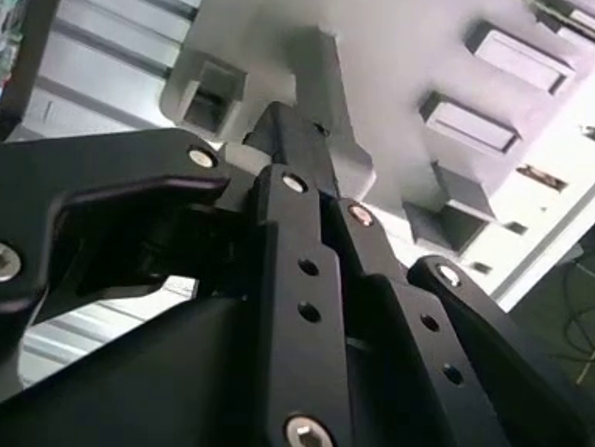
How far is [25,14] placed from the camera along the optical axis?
0.32 meters

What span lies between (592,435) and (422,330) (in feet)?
0.10

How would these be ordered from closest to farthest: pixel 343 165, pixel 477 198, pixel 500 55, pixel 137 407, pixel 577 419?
pixel 137 407 < pixel 577 419 < pixel 343 165 < pixel 500 55 < pixel 477 198

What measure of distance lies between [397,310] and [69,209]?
0.05 metres

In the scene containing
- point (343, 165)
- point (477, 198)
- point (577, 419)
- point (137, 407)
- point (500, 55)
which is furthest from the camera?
point (477, 198)

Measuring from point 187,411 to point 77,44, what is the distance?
0.32m

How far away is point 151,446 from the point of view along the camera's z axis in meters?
0.07

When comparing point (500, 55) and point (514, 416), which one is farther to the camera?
point (500, 55)

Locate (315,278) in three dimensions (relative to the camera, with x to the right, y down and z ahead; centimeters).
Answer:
(0.3, 0.8, 9.6)

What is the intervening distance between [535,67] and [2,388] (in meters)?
0.34

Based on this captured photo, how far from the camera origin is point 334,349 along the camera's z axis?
83 millimetres

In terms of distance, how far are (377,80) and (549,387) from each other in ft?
0.90

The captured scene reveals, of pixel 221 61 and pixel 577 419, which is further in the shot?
pixel 221 61

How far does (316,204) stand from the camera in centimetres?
12.3

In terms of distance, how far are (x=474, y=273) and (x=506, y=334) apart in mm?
352

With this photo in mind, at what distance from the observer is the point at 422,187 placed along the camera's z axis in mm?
404

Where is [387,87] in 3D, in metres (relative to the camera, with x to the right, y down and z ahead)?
(0.052, -0.079, 0.360)

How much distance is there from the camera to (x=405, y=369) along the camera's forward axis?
0.297 feet

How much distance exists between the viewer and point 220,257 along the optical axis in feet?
0.39

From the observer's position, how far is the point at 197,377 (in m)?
0.08

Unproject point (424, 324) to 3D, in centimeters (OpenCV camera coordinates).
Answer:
(2.0, 1.6, 10.2)

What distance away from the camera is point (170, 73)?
0.36 metres

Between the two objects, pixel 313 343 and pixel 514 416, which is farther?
pixel 514 416
